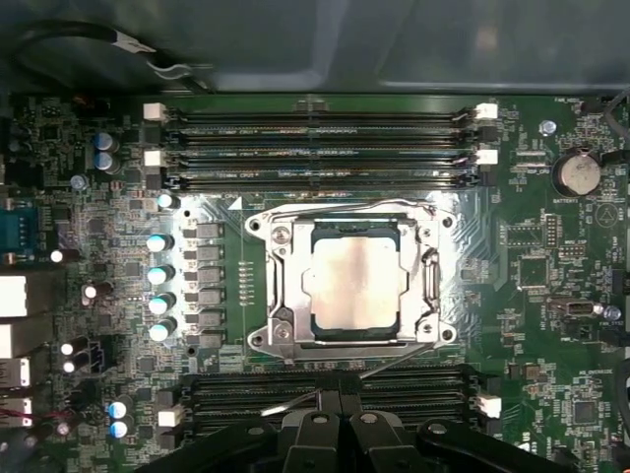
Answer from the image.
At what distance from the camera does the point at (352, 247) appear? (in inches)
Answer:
7.3in
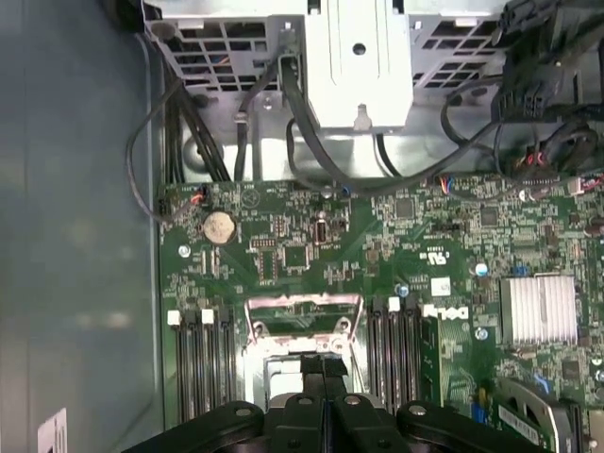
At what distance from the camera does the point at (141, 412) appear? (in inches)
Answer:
8.4in
